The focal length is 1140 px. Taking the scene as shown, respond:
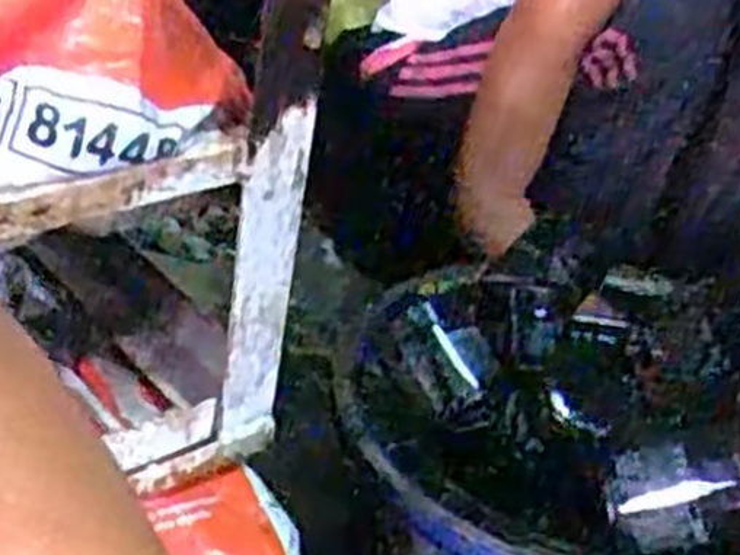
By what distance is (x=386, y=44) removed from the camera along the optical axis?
1.472 m

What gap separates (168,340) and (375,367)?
0.192m

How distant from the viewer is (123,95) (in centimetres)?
63.0

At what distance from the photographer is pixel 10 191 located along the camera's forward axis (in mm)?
602

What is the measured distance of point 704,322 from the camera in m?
0.875

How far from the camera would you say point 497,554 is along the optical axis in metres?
0.729

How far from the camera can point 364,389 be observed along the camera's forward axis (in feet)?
2.654

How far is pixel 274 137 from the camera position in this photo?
69.5cm

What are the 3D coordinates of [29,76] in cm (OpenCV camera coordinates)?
(-18.0, -10.5, 59.4)

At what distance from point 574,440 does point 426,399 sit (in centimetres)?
10.3

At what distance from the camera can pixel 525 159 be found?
146.8 centimetres

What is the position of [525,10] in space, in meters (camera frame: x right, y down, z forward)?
(0.162, -0.287, 1.322)

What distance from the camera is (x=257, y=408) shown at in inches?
32.86

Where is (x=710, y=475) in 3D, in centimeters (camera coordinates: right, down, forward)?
(19.9, 12.1, 70.2)
